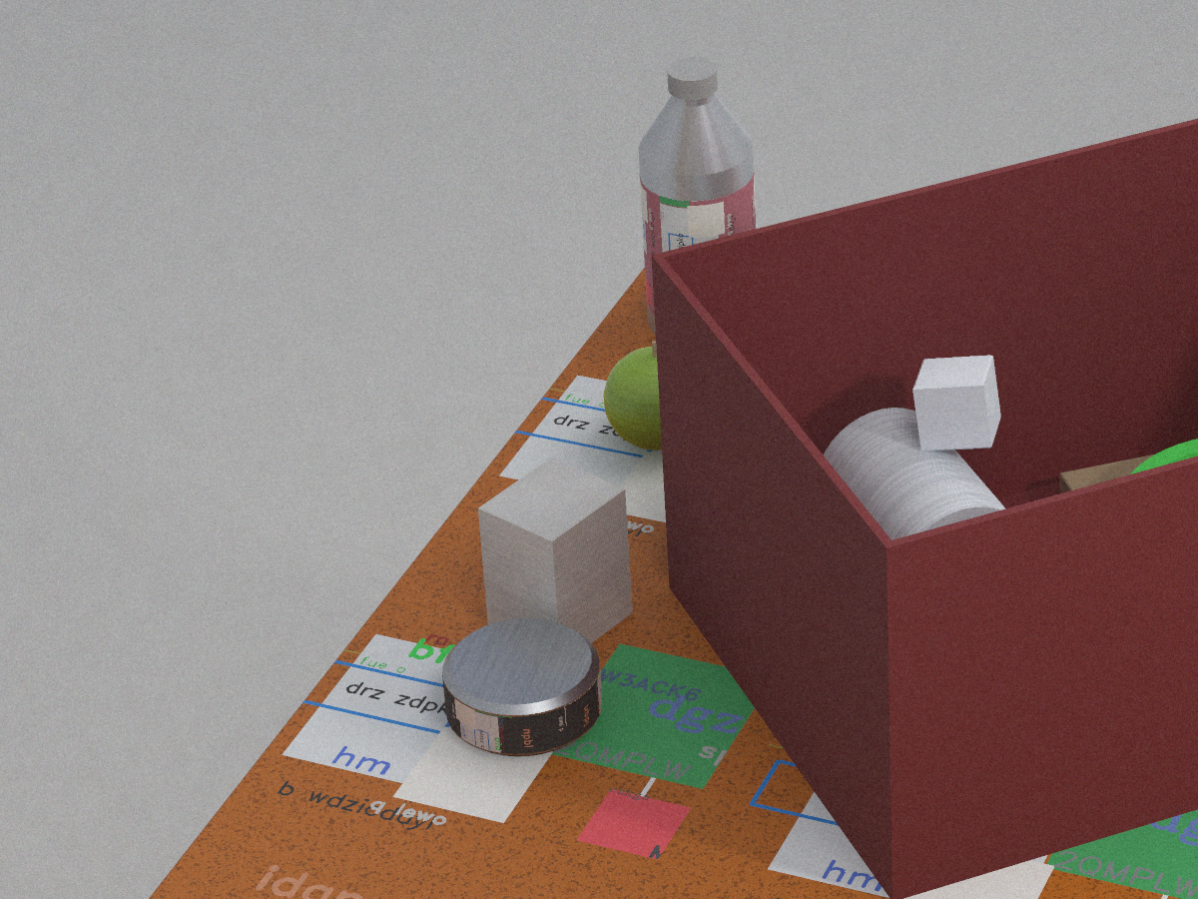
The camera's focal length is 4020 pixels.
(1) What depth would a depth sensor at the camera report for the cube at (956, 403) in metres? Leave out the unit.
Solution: 2.17
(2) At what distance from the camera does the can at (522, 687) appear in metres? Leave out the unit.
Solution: 2.15
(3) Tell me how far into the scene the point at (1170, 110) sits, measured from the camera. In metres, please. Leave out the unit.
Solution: 4.36
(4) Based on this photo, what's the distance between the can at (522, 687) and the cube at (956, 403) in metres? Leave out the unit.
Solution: 0.28
